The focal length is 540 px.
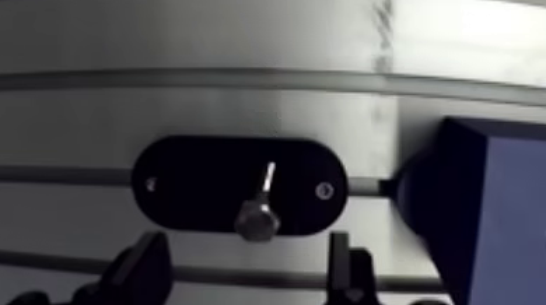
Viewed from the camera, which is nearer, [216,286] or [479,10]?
[479,10]

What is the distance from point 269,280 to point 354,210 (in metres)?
0.059

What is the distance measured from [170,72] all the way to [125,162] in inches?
1.98

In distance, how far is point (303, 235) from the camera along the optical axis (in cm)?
24.9

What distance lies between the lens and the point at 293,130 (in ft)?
0.832

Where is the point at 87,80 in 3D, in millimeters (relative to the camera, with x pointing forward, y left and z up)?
(266, 97, 38)

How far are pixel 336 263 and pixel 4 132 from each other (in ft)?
0.697

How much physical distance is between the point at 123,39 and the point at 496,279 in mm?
200

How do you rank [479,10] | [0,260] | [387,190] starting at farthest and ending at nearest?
1. [0,260]
2. [387,190]
3. [479,10]

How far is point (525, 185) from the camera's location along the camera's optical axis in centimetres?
17.7

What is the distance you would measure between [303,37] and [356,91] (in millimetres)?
36

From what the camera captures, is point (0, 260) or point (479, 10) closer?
point (479, 10)

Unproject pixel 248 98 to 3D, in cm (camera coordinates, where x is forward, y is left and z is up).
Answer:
(25.3, 1.2, 2.5)

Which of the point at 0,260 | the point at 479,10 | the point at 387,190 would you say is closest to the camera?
the point at 479,10

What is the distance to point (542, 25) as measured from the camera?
231 millimetres

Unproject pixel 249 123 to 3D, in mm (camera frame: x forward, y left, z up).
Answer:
(255, 11, 14)

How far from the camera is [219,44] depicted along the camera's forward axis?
0.820ft

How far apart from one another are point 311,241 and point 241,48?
10.0cm

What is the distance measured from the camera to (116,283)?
0.139 metres

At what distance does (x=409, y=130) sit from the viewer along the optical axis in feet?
0.812

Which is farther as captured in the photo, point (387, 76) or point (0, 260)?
point (0, 260)

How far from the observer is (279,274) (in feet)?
0.896

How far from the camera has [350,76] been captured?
0.252 meters
